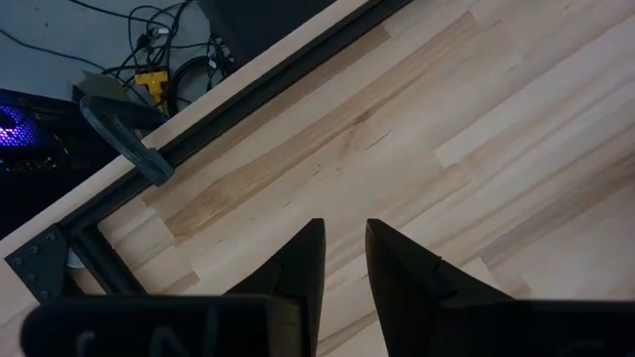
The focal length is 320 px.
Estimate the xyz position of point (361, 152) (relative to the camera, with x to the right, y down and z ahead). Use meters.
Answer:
(0.042, -0.029, 0.325)

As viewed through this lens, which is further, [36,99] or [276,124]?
[36,99]

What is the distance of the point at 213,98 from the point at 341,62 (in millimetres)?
130

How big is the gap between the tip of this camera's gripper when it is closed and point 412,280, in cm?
4.3

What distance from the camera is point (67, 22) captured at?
1138mm

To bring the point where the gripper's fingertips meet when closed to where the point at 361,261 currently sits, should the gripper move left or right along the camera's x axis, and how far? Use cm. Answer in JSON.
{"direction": "right", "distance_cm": 3.3}

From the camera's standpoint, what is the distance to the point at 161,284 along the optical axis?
0.333 meters

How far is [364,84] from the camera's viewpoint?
31.9 cm

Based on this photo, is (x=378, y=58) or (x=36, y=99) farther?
(x=36, y=99)

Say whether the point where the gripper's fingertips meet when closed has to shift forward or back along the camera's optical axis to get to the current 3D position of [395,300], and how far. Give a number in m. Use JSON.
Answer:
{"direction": "back", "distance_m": 0.031}

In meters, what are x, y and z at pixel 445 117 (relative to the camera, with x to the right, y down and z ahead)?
(0.127, -0.064, 0.322)

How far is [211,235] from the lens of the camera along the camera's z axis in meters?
0.330

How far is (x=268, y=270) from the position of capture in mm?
69

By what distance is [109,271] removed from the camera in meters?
0.314

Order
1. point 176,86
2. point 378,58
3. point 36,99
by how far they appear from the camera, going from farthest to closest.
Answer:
point 176,86 > point 36,99 > point 378,58

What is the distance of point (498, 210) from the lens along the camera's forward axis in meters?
0.331

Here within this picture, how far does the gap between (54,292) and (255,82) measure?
0.281 metres

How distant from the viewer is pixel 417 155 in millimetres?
325

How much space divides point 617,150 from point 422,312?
15.41 inches

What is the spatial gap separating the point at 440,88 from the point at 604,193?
0.674ft

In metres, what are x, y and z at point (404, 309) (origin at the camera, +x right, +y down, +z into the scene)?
(0.019, 0.030, 0.074)

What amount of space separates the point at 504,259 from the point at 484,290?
32.4 cm

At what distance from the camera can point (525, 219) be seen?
1.089ft

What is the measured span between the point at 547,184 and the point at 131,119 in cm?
42.6

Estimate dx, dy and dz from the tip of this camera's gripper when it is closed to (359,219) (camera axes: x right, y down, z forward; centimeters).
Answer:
(3.1, 2.0, 22.1)

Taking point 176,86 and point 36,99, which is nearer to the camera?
point 36,99

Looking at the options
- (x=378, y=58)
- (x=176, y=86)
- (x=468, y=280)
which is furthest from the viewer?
(x=176, y=86)
